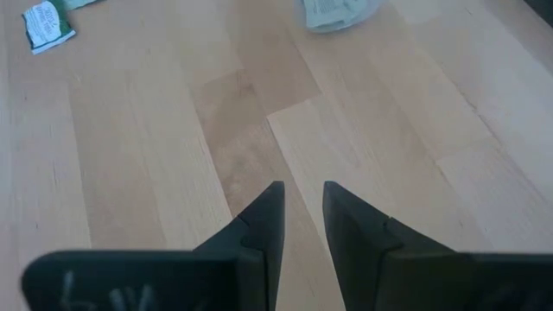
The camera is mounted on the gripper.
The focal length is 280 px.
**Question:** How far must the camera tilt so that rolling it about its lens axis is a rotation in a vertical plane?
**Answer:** about 69°

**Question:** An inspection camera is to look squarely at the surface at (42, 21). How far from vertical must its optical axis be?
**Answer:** about 9°

